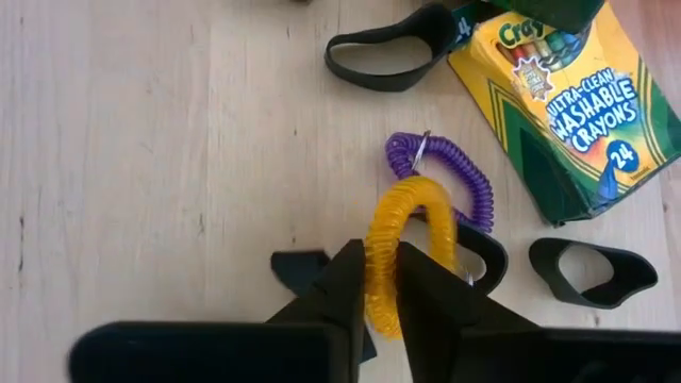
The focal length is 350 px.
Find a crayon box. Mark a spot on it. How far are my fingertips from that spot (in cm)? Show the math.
Where the fingertips would meet: at (375, 254), depth ≈ 11.0 cm
Crayon box: at (576, 101), depth ≈ 15.6 cm
Ahead = object depth - fingertip depth = 15.6 - 11.0 = 4.6 cm
Right of the fingertips ≈ 9.6 cm
Down from the fingertips ≈ -6.1 cm
Total distance = √(ahead² + right² + down²) = √(4.6² + 9.6² + (-6.1)²) = 12.3 cm
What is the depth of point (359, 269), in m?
0.08
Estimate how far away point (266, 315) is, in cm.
14.3
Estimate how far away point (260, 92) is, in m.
0.15
